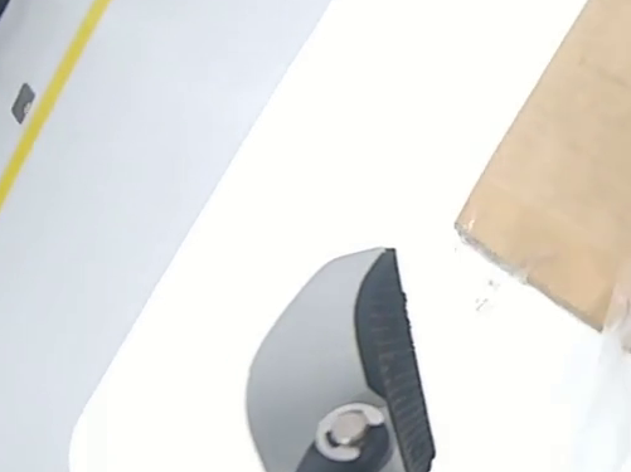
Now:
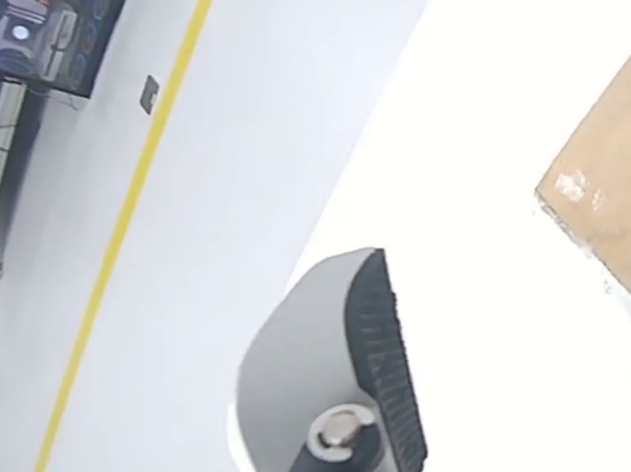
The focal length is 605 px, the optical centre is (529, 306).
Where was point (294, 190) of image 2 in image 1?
[176, 213]
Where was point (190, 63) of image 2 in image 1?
[72, 74]
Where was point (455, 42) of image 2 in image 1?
[343, 62]
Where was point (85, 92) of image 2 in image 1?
out of view
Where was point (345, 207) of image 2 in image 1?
[219, 218]
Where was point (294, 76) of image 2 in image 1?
[186, 95]
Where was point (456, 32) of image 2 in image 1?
[345, 52]
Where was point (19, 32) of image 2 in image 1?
out of view
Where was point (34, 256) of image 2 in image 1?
out of view
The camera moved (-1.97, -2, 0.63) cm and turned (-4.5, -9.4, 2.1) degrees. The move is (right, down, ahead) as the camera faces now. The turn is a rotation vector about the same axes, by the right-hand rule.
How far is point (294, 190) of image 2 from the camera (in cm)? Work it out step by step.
Match in image 1: (176, 213)
Lens distortion: too large to triangulate
Depth by eye ≈ 158.8 cm
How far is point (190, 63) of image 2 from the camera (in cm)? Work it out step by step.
Match in image 1: (72, 74)
Lens distortion: too large to triangulate
Depth by eye ≈ 194.3 cm
